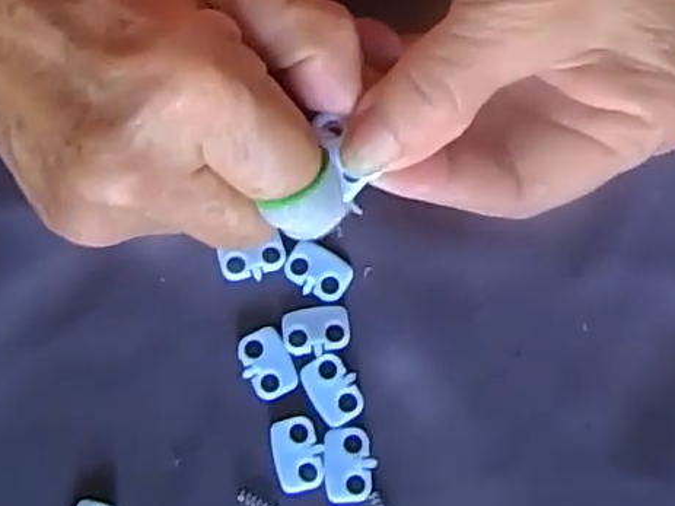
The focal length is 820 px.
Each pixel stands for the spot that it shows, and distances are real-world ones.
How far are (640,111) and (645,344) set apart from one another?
6.9cm

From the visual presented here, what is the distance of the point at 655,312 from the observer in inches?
8.93

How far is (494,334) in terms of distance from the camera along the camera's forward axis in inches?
8.99

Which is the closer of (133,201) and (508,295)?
(133,201)

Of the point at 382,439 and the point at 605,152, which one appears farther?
the point at 382,439

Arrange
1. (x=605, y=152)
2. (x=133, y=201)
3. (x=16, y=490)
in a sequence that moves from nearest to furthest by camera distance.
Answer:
(x=133, y=201)
(x=605, y=152)
(x=16, y=490)

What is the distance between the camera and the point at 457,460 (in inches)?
8.77

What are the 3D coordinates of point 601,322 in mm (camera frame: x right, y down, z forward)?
(73, 19, 227)

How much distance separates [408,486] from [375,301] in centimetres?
5.0

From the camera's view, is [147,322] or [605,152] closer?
[605,152]

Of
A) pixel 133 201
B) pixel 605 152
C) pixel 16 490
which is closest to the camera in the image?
pixel 133 201

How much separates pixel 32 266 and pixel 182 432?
0.205 ft

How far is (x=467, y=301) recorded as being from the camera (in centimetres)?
23.0

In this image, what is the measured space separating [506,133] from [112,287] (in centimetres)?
11.5

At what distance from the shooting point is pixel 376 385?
0.225m

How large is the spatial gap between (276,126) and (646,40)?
0.088 m

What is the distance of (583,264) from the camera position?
0.231 meters

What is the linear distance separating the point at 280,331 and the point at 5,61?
0.100m

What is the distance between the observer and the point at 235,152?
0.569ft

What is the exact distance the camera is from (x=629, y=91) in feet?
0.619

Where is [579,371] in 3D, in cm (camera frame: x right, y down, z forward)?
(6.6, 3.2, 22.5)

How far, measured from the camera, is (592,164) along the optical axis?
0.198 metres

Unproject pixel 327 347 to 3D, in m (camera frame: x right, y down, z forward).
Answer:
(-0.003, 0.026, 0.225)
